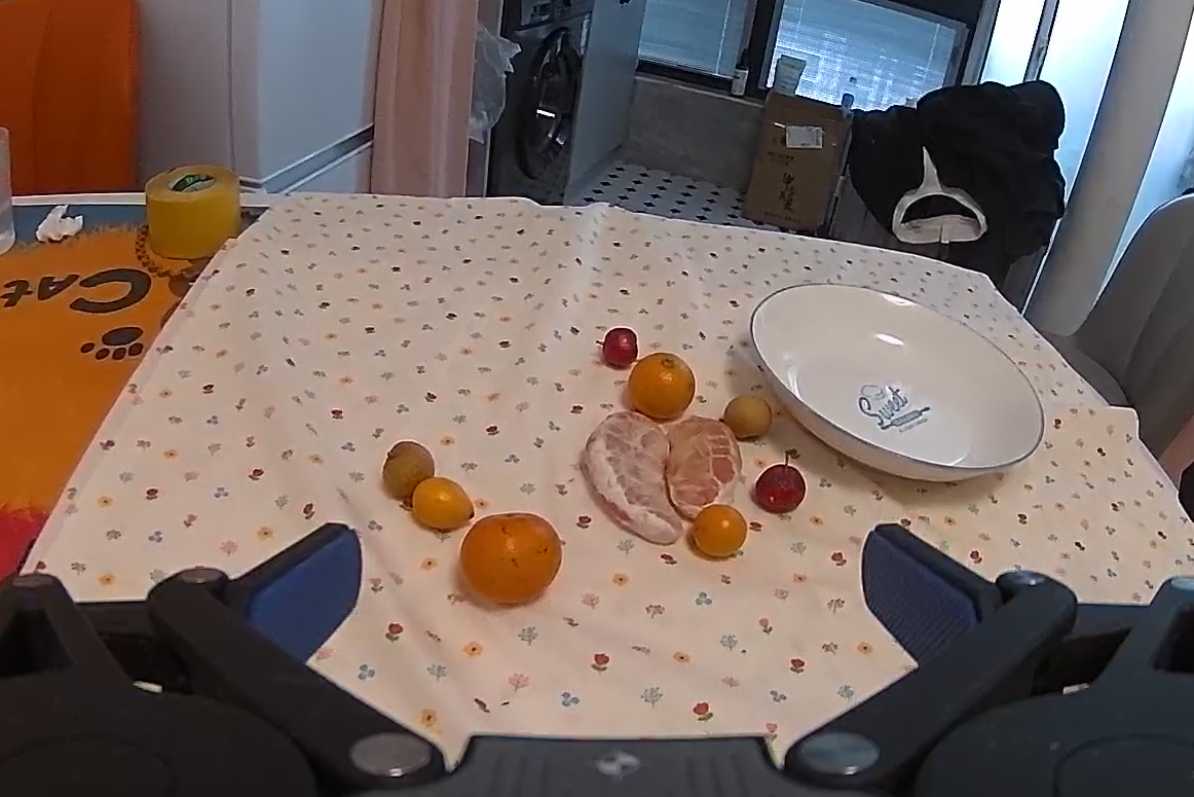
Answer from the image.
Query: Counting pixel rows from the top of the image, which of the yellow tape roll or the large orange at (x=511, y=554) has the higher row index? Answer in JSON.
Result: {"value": "the large orange"}
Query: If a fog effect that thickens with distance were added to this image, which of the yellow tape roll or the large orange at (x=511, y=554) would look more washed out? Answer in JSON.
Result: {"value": "the yellow tape roll"}
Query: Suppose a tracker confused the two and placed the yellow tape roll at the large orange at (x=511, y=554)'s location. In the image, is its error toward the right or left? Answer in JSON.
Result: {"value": "right"}
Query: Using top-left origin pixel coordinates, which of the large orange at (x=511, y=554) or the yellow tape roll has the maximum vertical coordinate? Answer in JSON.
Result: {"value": "the large orange"}
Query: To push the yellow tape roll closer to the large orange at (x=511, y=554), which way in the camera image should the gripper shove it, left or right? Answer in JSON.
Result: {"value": "right"}
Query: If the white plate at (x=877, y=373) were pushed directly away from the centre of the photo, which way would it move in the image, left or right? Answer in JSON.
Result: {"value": "right"}
